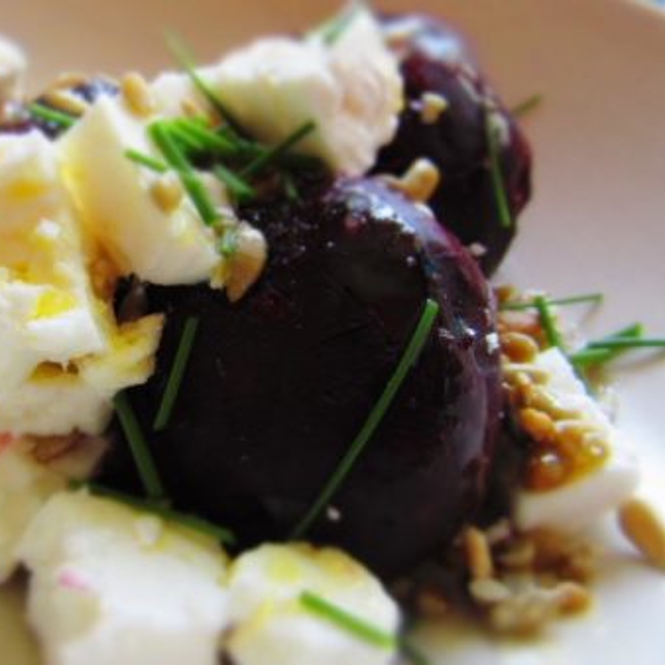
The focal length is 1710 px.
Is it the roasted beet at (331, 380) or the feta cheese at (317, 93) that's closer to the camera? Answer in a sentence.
Looking at the roasted beet at (331, 380) and the feta cheese at (317, 93), the camera sits closer to the roasted beet.

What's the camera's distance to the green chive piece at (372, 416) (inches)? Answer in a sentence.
From the lens, the green chive piece at (372, 416) is about 8.3 in away.

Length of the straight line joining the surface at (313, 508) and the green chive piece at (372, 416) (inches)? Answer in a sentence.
As the crow flies, the surface at (313, 508) to the green chive piece at (372, 416) is 0.6 in.

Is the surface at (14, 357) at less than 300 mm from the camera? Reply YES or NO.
YES

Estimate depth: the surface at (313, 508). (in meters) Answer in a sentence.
Relative to the camera, the surface at (313, 508) sits at a depth of 0.214 m.

